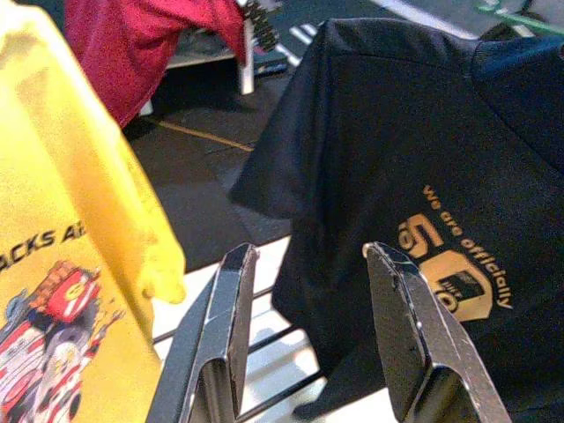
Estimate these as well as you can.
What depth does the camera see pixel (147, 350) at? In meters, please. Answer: Maybe 0.429 meters.
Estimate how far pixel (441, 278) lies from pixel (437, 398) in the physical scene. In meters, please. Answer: The distance is about 0.328 meters.
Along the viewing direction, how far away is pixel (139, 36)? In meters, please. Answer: I'd estimate 1.066 meters.
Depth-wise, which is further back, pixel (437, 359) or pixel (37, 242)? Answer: Farther: pixel (37, 242)
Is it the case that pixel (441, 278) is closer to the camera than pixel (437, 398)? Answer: no
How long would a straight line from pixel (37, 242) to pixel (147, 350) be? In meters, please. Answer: Looks like 0.230 meters.
